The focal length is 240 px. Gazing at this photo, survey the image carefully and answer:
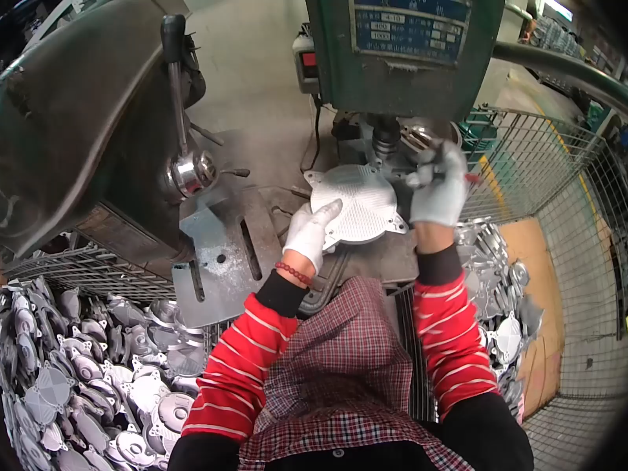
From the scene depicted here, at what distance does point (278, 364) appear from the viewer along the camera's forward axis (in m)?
0.511

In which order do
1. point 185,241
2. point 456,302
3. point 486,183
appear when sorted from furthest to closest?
point 486,183 > point 185,241 > point 456,302

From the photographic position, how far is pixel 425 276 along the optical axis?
33.4 cm

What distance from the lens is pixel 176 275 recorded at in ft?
1.517

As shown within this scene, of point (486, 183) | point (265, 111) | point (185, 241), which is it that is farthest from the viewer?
point (265, 111)

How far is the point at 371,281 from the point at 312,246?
379mm

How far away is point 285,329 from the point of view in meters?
0.313

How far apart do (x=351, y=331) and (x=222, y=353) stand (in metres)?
0.322

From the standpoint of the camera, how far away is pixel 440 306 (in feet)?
0.977

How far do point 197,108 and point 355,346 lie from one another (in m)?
1.356

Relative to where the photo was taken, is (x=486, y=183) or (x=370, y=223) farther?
(x=486, y=183)

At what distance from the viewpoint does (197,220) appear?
0.513 metres

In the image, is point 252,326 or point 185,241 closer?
point 252,326

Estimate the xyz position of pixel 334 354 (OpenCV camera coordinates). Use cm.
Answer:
(5.1, 28.0, 52.1)

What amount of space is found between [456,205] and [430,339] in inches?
8.16

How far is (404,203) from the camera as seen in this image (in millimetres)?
386

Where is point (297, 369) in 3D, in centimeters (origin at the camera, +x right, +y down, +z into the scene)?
(-3.5, 31.5, 50.5)

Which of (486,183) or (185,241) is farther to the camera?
(486,183)

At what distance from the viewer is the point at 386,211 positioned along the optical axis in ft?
1.214

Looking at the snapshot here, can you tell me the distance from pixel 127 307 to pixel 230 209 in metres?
0.615

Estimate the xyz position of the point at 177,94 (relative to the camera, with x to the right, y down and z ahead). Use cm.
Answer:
(-14.8, -15.6, 20.1)

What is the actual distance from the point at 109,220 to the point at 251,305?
21.7 cm

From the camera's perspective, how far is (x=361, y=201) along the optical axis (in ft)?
1.247
